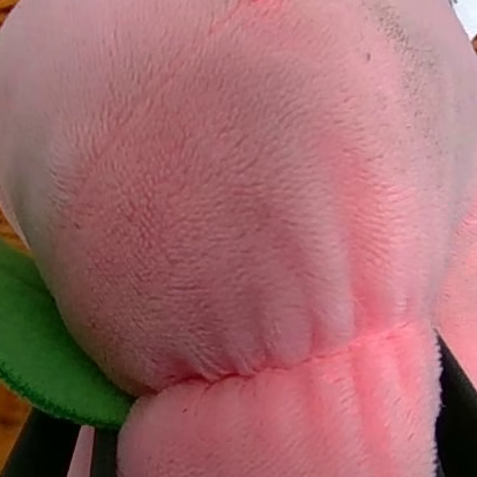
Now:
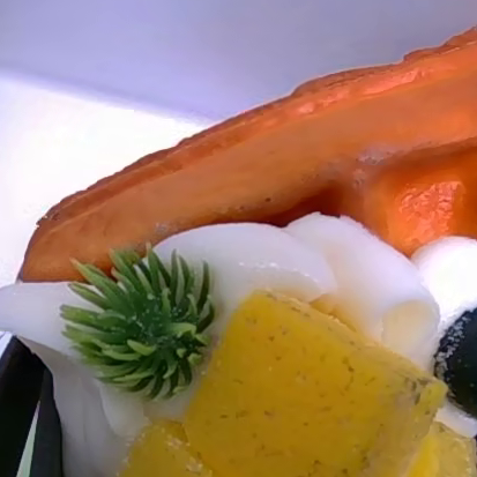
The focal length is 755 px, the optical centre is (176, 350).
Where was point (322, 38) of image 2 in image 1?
out of view
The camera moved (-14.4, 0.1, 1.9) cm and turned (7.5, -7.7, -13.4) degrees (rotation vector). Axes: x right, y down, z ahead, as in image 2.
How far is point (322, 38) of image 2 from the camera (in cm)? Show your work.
In image 1: out of view, so can't triangulate
Depth by eye ≈ 31.8 cm
